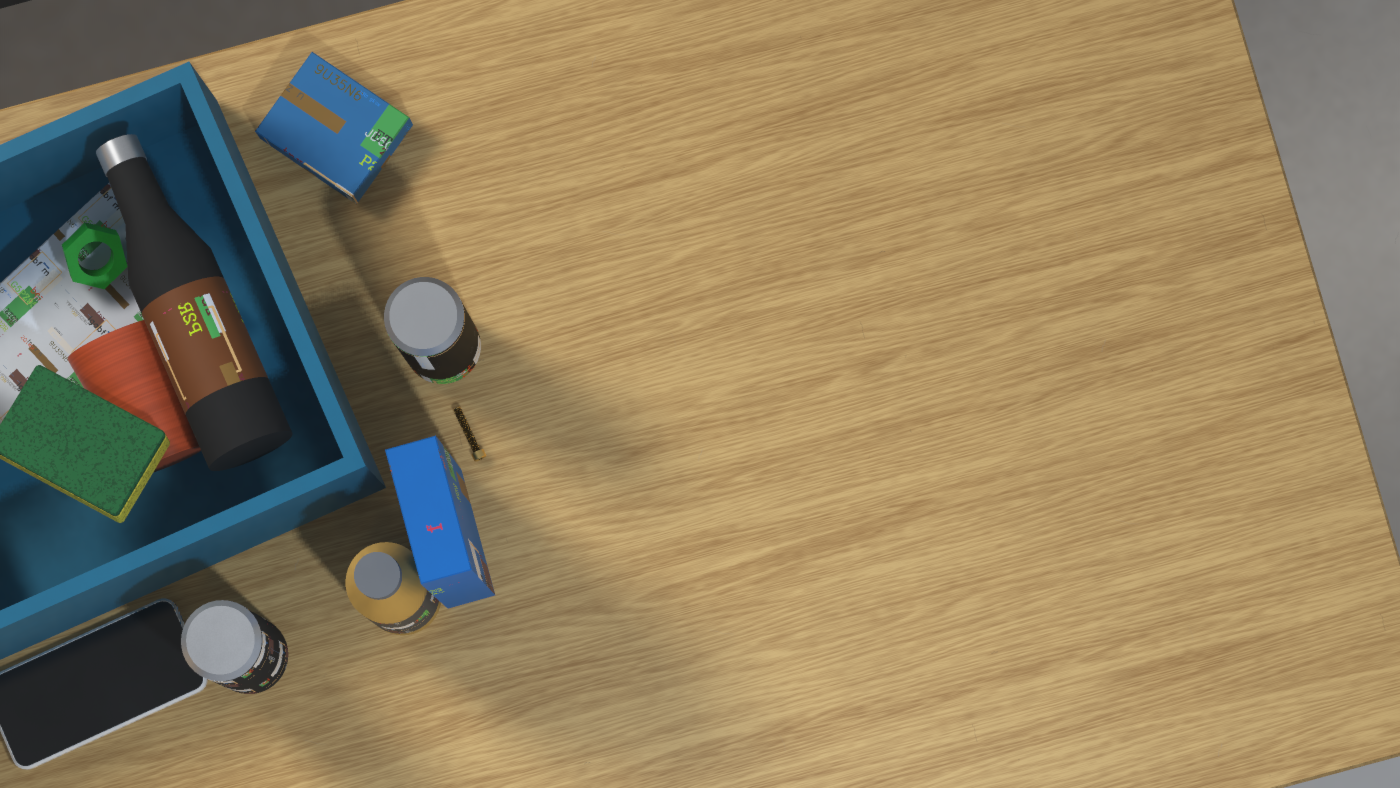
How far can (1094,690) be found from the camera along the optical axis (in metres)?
2.63

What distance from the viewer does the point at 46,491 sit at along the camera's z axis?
2671 mm

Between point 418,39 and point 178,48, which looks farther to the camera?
point 178,48

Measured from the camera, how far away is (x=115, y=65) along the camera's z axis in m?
3.39

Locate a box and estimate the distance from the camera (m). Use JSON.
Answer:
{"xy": [334, 127], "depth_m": 2.677}

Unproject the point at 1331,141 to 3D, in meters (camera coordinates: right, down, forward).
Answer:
(0.547, -0.219, 3.349)

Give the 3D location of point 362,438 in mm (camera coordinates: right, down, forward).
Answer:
(-231, 30, 2647)

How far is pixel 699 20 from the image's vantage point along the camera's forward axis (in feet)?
8.88

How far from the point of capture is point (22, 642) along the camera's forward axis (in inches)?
103.52

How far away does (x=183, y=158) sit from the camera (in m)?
2.70

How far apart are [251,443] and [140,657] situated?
0.652 ft

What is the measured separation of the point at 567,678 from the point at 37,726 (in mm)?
364

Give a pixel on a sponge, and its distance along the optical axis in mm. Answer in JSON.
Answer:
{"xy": [80, 443], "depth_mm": 2564}

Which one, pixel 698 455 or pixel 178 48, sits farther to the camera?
pixel 178 48

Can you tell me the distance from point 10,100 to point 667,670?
41.36 inches

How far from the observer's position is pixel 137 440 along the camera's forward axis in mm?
2564

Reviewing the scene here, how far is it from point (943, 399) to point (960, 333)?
48 mm

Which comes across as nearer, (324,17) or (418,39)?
(418,39)

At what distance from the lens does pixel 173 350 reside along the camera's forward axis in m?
2.56
